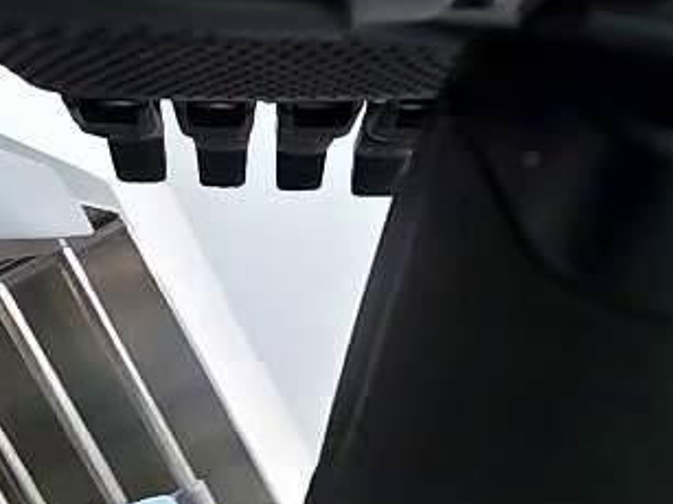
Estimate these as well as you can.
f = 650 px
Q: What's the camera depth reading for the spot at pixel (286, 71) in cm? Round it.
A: 7
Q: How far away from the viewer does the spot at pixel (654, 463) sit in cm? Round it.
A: 5
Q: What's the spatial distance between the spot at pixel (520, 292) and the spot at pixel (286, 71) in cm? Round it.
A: 4
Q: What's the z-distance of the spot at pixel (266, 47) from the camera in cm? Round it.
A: 7
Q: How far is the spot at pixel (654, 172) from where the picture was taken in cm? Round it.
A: 5
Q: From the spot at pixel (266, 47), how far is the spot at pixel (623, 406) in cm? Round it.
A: 4
